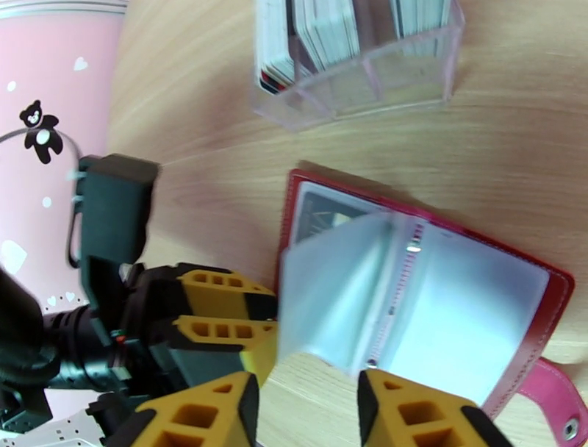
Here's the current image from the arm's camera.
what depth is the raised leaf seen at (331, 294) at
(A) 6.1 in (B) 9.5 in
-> A
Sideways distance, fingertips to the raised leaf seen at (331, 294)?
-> 0.5 in right
